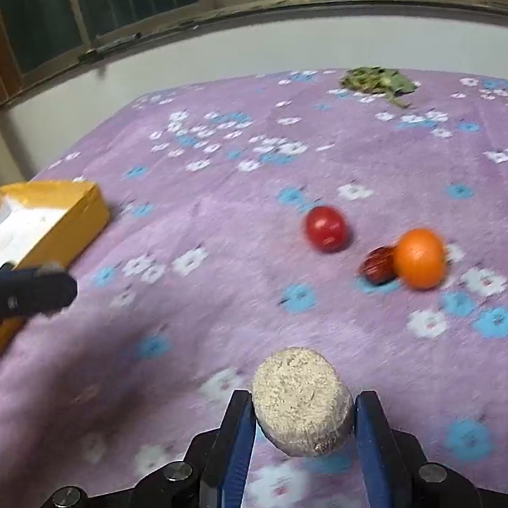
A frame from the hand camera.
Is the width of the red round fruit at 325,226 under 54 millimeters?
yes
Toward which side of the frame must the orange at 419,251 be moved to get to the red round fruit at 325,226? Say left or right.
left
